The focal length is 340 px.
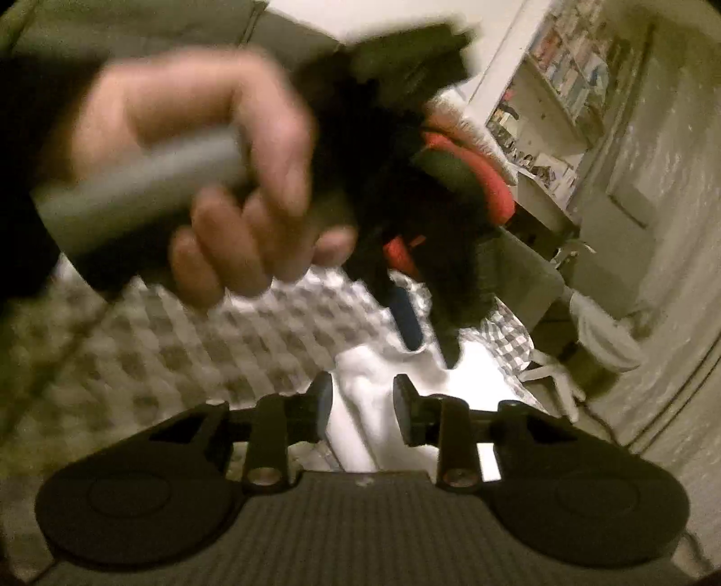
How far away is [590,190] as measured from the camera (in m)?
1.325

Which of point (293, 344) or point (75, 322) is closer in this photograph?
point (75, 322)

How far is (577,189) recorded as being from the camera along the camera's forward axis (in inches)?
62.41

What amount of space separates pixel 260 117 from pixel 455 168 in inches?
2.65

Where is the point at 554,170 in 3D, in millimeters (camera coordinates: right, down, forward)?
(1098, -735, 1585)

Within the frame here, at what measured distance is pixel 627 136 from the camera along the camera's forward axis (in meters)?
1.302

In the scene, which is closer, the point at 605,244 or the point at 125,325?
the point at 125,325

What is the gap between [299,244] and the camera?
4.70 inches

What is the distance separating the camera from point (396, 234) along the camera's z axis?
0.147 metres

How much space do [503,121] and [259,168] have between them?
4.679 ft

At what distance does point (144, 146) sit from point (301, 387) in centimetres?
17.6

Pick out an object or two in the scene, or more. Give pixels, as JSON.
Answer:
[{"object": "garment", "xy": [477, 374]}]

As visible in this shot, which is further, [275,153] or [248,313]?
[248,313]

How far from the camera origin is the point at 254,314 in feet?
0.859

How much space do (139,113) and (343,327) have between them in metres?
0.247

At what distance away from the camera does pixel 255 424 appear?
0.075 meters

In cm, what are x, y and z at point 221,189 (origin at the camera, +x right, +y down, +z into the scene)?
(-4.5, -3.5, 9.6)

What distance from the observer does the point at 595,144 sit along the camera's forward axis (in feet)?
4.931
